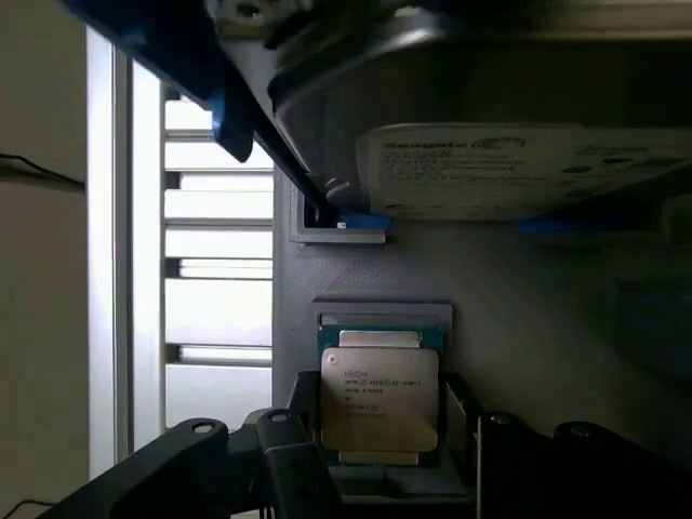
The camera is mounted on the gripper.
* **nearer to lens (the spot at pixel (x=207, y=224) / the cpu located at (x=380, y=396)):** cpu located at (x=380, y=396)
